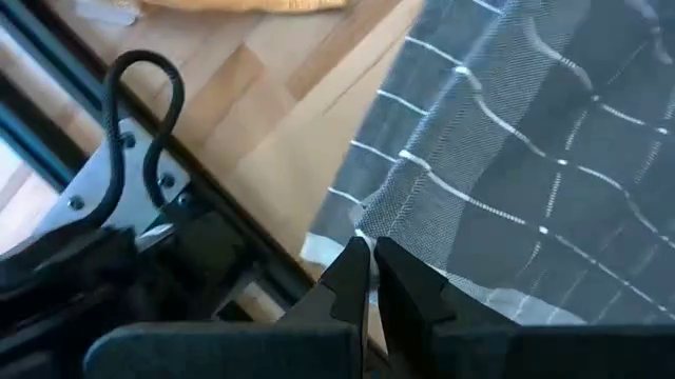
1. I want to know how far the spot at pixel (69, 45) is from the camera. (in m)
Approximately 0.201 m
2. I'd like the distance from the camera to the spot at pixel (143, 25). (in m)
Approximately 0.197 m
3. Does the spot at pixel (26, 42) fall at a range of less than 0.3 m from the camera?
Yes
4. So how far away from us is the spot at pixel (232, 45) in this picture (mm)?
Approximately 195 mm
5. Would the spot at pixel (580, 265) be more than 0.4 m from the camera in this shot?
No
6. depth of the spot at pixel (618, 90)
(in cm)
Approximately 17.9 cm
